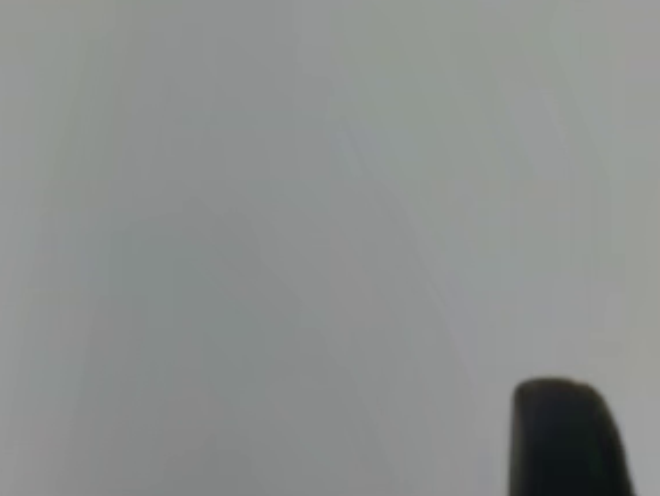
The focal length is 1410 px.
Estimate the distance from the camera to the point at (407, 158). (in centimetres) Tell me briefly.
Around 50.7 centimetres.
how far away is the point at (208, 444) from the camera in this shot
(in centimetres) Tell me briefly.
Depth: 46.7 centimetres.
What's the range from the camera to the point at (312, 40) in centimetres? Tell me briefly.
About 52.9 centimetres from the camera.
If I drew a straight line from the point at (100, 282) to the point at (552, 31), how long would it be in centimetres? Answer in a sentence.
That's roughly 19.1 centimetres.
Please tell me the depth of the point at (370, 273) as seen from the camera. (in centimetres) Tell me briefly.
About 48.9 centimetres.
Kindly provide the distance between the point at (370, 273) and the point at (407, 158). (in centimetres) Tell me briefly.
4.7 centimetres or so.
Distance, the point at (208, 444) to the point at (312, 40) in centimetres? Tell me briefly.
15.9 centimetres or so.
